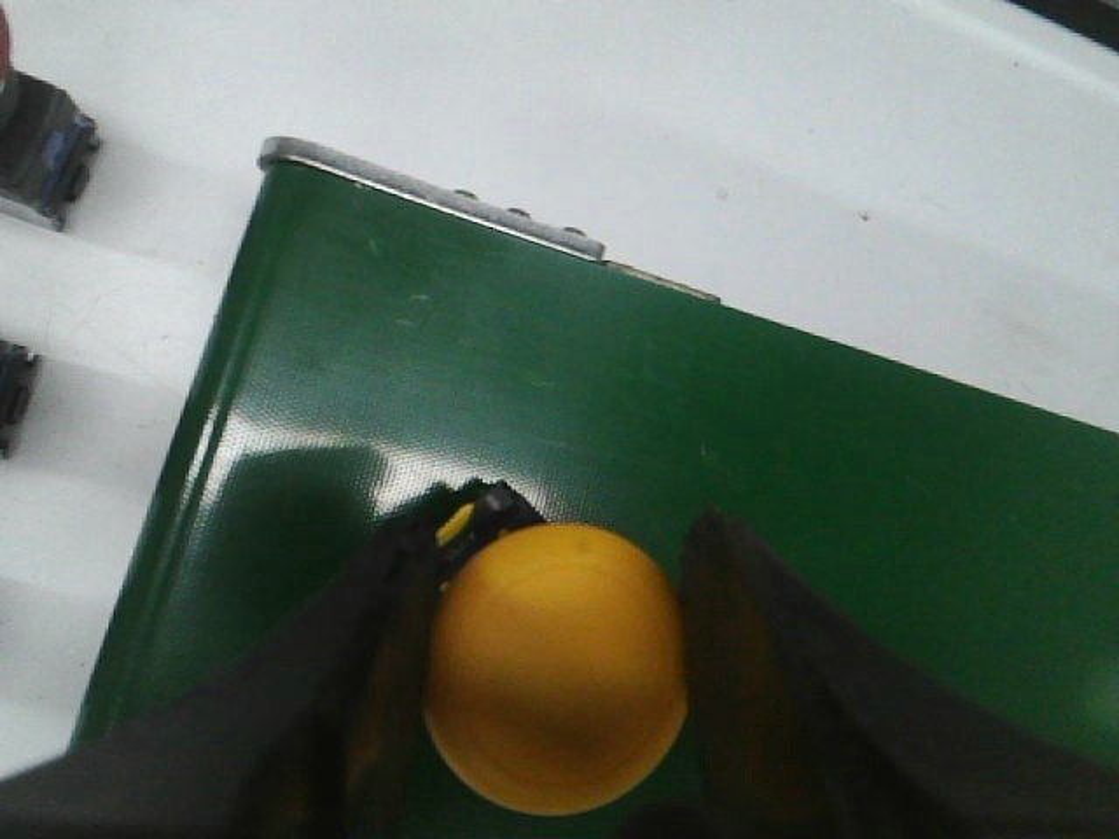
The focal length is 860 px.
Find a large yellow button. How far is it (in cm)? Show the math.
Position in the image: (556, 694)
Edge pixels: (430, 669), (682, 669)
Apparent span = 682 - 430 = 252 px
Actual span ~ 3.5 cm
Depth = focal length * actual span / apparent span = 860 * 3.5 / 252 = 11.9 cm
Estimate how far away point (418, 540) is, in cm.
11.6
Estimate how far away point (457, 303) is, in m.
0.196
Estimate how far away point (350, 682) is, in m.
0.083
